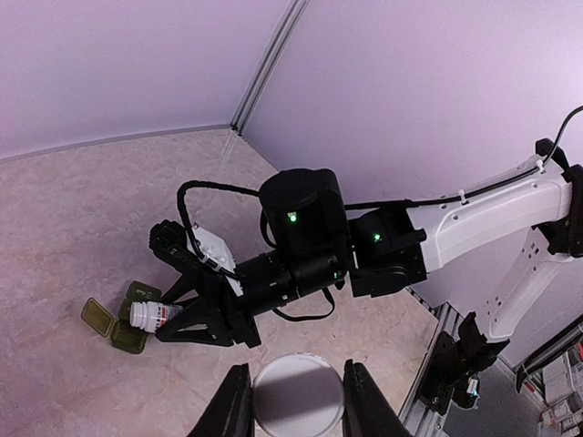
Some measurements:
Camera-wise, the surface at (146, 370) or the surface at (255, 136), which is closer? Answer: surface at (146, 370)
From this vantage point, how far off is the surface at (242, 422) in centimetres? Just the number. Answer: 7.3
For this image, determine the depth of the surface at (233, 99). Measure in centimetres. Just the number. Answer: 82.0
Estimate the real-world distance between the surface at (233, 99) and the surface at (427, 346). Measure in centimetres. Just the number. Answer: 75.6
